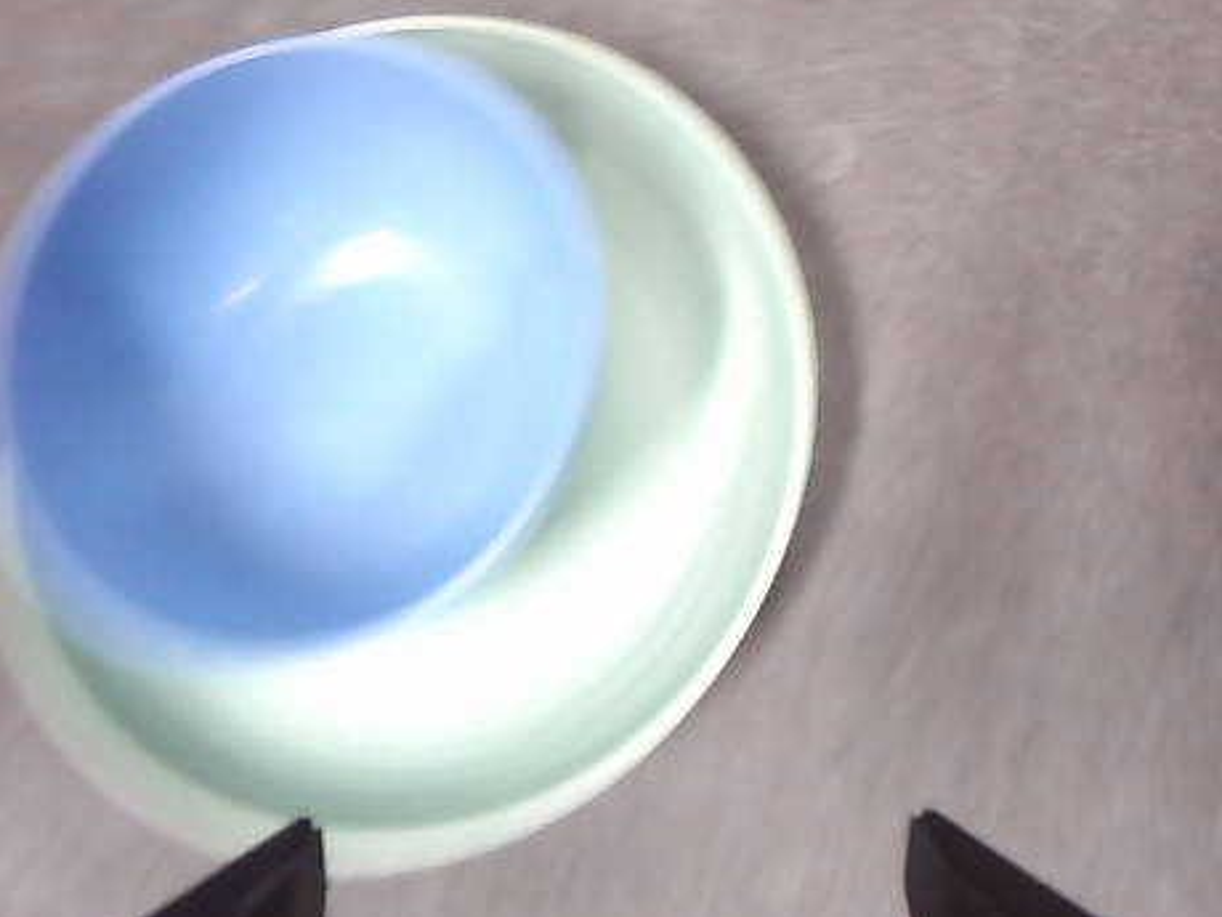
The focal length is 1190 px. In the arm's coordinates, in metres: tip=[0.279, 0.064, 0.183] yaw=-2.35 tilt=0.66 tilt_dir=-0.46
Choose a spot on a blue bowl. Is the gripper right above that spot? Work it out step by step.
Blue bowl: at (293, 325)
Where the gripper would land: (773, 867)
Gap right in the image ≈ -0.123 m
Gap up in the image ≈ 0.139 m
Image right, in the arm's axes = (cos(yaw), sin(yaw)) = (cos(-2.35), sin(-2.35)) = (-0.703, -0.711)
Image up, in the arm's axes = (-sin(yaw), cos(yaw)) = (0.711, -0.703)
Move = gap right × image right + gap up × image up = -0.123 × (-0.703, -0.711) + 0.139 × (0.711, -0.703) = (0.185, -0.010) m
New position = tip + move = (0.279, 0.064) + (0.185, -0.010) = (0.464, 0.054) m
Length of the move = √(0.185² + (-0.010)²) = 0.185 m
Lined up (within 0.02 m)? 0.185 ≥ 0.02, so no
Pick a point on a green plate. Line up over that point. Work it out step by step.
Green plate: at (436, 737)
Where the gripper would land: (773, 867)
Gap right in the image ≈ -0.079 m
Gap up in the image ≈ 0.029 m
Image right, in the arm's axes = (cos(yaw), sin(yaw)) = (cos(-2.35), sin(-2.35)) = (-0.703, -0.711)
Image up, in the arm's axes = (-sin(yaw), cos(yaw)) = (0.711, -0.703)
Move = gap right × image right + gap up × image up = -0.079 × (-0.703, -0.711) + 0.029 × (0.711, -0.703) = (0.076, 0.036) m
New position = tip + move = (0.279, 0.064) + (0.076, 0.036) = (0.355, 0.100) m
Length of the move = √(0.076² + 0.036²) = 0.084 m
Already lined up (within 0.02 m)? 0.084 ≥ 0.02, so no
